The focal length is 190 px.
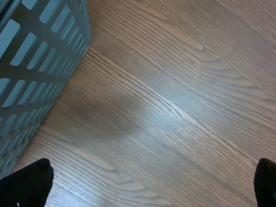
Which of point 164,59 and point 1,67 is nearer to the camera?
point 1,67

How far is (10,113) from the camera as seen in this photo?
0.571 feet

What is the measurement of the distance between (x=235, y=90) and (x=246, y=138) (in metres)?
0.099

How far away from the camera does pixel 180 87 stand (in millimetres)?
350

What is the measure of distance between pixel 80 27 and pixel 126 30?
0.444ft

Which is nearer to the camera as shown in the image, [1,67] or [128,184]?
[1,67]

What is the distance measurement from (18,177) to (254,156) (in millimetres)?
409

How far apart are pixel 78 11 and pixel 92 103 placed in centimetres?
18.3

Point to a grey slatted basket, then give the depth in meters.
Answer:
(17, 75), 0.144 meters

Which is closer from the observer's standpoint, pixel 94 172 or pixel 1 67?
pixel 1 67

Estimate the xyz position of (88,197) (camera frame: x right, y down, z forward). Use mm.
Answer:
(-91, 175, 348)

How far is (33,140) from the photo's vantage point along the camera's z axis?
339 mm

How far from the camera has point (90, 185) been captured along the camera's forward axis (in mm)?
347

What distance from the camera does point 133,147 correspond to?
349 mm

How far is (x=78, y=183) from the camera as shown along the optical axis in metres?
0.346

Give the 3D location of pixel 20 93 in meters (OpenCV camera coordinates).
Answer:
(-0.104, -0.009, 0.168)

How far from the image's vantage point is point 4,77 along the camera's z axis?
5.09 inches

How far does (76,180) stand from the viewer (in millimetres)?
346
